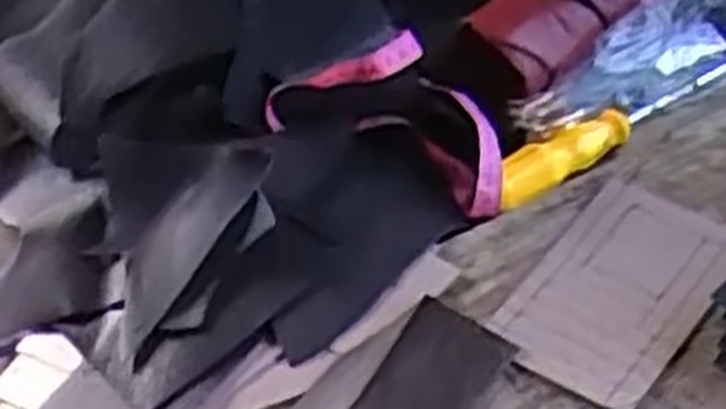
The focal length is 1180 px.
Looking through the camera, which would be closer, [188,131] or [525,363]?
[525,363]

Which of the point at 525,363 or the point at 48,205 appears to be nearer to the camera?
the point at 525,363

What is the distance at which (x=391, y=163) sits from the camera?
26.79 inches

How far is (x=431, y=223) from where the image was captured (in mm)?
658

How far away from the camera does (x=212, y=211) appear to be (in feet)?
2.151

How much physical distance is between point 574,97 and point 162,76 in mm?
251

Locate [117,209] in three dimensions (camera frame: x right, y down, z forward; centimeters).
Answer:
(-13.6, 0.3, 66.9)

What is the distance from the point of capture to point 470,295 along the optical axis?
0.626m

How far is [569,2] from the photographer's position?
0.749m

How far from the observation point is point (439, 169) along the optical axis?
0.684 meters

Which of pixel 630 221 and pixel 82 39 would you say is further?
pixel 82 39

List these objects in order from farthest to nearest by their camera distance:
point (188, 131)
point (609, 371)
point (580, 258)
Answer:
point (188, 131), point (580, 258), point (609, 371)

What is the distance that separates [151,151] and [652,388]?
12.12 inches

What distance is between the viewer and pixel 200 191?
26.10 inches

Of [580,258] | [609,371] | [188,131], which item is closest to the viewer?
[609,371]

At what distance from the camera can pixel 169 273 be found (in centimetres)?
64.3

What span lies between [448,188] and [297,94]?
0.348 feet

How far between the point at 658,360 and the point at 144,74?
13.93 inches

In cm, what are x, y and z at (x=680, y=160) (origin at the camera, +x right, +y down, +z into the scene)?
(18.4, -2.5, 67.4)

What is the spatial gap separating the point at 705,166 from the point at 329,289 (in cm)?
22.9

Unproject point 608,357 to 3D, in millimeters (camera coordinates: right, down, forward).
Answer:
(121, 76, 579)

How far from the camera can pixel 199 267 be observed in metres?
0.640

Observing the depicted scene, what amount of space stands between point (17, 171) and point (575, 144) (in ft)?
1.116
